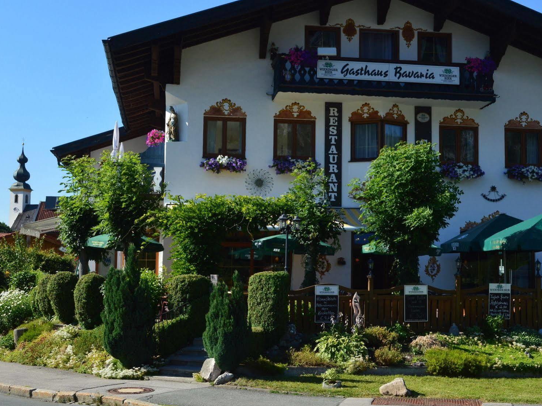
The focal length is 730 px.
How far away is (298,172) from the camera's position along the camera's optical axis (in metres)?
20.8

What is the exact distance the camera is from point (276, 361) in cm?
1468

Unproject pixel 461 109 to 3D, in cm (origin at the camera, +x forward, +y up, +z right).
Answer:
(2313, 297, 606)

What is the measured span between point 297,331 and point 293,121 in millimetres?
8489

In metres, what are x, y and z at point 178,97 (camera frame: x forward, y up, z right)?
(22.41, 3.23, -2.81)

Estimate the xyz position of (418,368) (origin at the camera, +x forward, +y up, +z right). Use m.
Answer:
(14.37, -3.25, 2.89)

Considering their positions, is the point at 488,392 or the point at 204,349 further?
the point at 204,349

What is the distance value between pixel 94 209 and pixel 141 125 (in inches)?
386

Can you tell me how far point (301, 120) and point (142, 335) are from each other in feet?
33.8

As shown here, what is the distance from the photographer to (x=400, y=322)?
1653cm

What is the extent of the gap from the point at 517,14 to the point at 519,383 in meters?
12.7

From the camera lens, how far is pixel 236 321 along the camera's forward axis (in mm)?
13517

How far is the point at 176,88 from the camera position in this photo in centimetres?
2240

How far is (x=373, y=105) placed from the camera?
74.4 feet

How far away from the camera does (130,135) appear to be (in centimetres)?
3069

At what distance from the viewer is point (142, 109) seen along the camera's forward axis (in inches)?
1073

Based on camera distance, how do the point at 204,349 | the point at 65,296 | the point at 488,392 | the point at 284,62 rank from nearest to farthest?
the point at 488,392 < the point at 204,349 < the point at 65,296 < the point at 284,62

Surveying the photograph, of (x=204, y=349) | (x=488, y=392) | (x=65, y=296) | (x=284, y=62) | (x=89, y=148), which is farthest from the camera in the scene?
(x=89, y=148)

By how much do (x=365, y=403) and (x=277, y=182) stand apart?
11.6 metres

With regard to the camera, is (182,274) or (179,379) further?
(182,274)

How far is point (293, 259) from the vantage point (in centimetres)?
2220

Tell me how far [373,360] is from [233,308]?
3167mm

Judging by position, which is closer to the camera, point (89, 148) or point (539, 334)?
point (539, 334)
